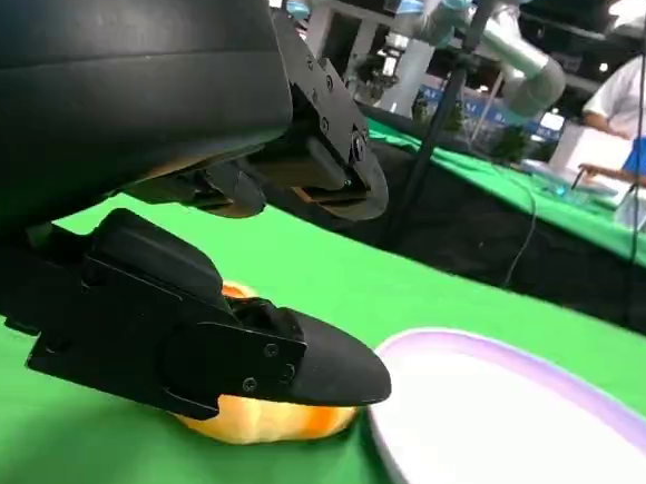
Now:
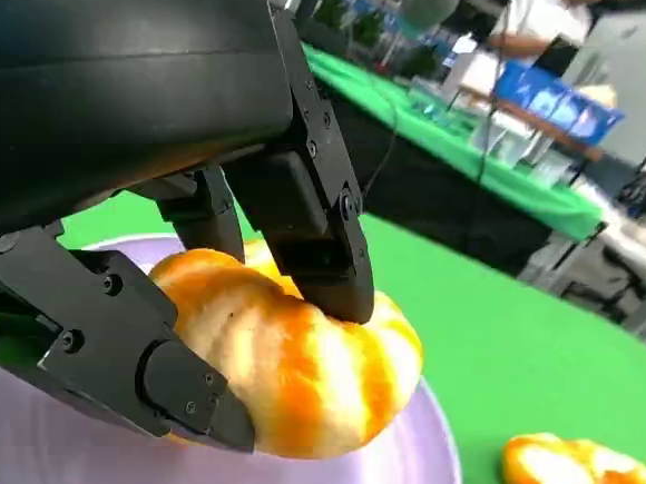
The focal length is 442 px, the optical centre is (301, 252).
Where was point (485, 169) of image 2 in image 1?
[637, 247]
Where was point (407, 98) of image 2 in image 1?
[532, 182]
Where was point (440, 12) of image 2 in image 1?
[546, 98]
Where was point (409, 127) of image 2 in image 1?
[548, 210]
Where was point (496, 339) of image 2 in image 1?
out of view
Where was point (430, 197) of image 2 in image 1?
[579, 278]
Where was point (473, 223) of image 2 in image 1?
[632, 302]
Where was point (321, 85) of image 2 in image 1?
[457, 180]
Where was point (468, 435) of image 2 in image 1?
out of view
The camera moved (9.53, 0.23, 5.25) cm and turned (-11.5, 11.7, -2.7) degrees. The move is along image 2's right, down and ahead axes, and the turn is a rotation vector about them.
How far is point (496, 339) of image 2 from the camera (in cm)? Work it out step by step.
Match in image 1: out of view, so can't triangulate
Depth ≈ 37.0 cm
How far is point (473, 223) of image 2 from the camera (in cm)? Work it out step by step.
Match in image 1: (632, 302)
Lens distortion: too large to triangulate
Depth ≈ 84.4 cm
